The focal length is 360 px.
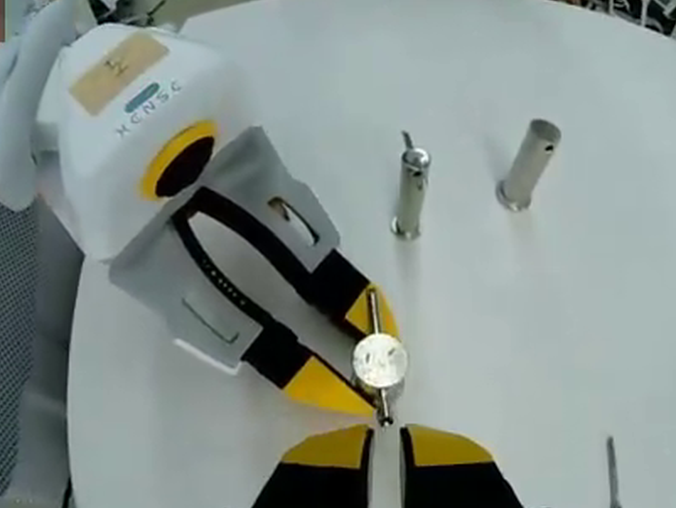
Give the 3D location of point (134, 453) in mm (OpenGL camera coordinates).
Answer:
(-125, -115, -164)

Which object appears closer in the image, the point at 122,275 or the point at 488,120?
the point at 122,275

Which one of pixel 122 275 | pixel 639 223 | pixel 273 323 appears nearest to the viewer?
pixel 122 275

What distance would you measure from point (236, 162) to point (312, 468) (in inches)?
4.44

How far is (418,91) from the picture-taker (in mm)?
280

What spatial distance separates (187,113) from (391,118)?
21.6cm

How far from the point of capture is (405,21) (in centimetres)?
35.1

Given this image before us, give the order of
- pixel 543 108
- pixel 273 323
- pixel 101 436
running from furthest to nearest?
pixel 543 108
pixel 101 436
pixel 273 323

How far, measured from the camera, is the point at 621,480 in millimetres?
128

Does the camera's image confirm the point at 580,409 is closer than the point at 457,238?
Yes

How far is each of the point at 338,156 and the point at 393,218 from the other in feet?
0.215

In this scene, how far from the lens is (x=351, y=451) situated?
3.56 inches

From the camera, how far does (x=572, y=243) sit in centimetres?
20.2

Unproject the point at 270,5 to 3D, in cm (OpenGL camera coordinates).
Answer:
(-10.0, 34.1, -40.3)

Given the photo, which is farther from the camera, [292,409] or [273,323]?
[292,409]

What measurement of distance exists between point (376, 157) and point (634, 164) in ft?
0.777

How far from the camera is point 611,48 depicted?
0.338 m

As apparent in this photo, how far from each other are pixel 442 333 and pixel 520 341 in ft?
0.150

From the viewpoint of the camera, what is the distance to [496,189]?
8.91 inches

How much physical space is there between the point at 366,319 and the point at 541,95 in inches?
11.12

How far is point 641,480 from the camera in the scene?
0.405ft

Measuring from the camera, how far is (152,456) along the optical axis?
0.163 m

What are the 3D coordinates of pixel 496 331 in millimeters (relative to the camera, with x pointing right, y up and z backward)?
(87, -43, -182)
